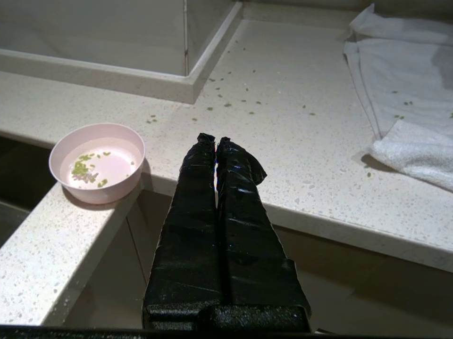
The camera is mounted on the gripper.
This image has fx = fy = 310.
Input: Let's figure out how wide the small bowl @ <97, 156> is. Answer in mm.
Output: 117 millimeters
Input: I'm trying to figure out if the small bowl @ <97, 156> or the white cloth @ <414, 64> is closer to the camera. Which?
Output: The small bowl
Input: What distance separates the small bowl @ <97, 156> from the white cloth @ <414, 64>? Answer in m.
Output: 0.62 meters
